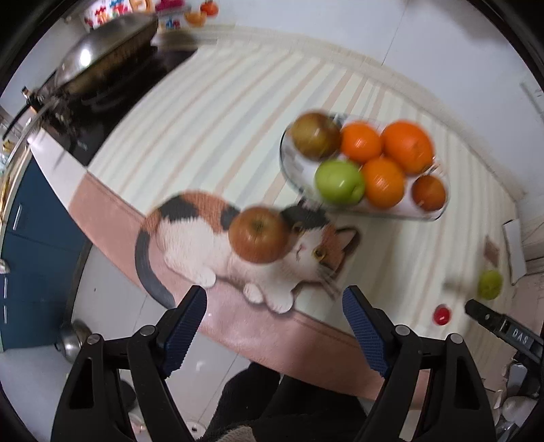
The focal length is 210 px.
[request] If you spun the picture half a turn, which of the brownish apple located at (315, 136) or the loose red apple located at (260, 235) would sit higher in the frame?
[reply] the loose red apple
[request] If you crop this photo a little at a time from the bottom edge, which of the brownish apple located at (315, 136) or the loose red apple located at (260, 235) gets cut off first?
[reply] the loose red apple
